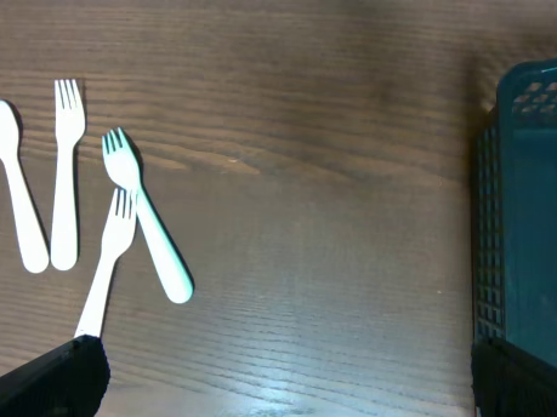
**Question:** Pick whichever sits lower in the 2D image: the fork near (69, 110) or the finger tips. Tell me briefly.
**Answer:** In the 2D image, the finger tips appear lower than the fork near (69, 110).

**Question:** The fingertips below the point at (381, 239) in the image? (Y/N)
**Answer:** Y.

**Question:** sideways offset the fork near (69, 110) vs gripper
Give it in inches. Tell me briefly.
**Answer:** 7.5 inches left, approximately.

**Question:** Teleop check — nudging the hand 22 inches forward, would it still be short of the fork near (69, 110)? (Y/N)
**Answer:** N

